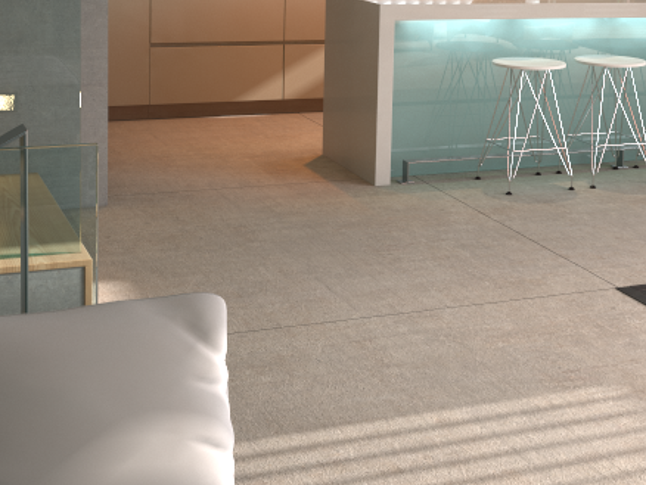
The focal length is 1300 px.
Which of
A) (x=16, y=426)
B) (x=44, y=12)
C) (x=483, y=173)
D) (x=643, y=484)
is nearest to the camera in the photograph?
(x=16, y=426)

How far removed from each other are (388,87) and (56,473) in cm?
469

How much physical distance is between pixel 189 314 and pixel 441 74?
4.82m

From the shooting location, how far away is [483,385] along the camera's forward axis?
3.97 metres

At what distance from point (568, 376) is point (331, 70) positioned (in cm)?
330

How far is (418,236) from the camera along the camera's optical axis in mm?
5571

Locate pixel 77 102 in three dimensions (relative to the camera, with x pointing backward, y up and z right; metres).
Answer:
(-4.56, 0.48, -0.83)

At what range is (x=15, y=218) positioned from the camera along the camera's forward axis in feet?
8.05

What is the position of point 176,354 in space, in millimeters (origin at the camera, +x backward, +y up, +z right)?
(-1921, -153, -203)

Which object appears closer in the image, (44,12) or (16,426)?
(16,426)

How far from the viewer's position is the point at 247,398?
389 cm

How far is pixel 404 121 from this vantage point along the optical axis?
661cm

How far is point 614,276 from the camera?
5026 millimetres

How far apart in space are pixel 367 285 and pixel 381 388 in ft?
3.30

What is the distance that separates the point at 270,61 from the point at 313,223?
271 cm

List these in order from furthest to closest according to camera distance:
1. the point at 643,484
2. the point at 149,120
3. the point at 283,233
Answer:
the point at 149,120
the point at 283,233
the point at 643,484

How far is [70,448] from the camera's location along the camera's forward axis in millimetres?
1842

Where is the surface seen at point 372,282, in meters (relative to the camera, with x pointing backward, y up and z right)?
(-4.96, -0.15, 0.19)

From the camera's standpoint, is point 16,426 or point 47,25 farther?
point 47,25

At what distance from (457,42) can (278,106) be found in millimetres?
2074

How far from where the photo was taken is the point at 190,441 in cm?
190

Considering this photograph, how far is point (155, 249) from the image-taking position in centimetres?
537

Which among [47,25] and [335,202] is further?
[335,202]
